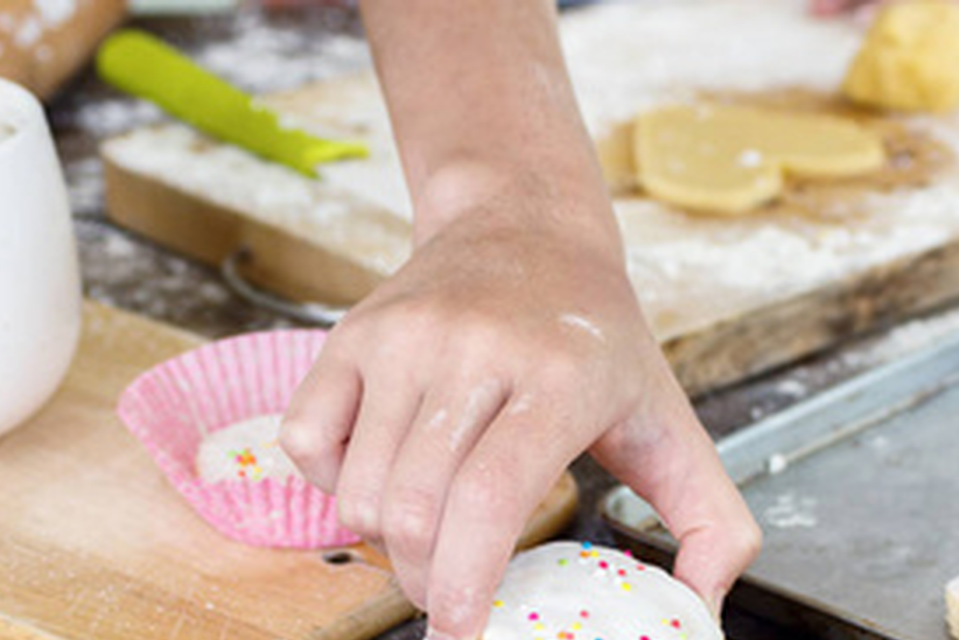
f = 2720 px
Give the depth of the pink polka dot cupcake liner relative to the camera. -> around 84.5 centimetres
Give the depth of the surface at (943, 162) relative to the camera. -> around 109.3 centimetres
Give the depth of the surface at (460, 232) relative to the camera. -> around 73.2 centimetres
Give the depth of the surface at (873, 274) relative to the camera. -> around 97.9 centimetres
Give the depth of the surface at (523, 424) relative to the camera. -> around 67.8 centimetres
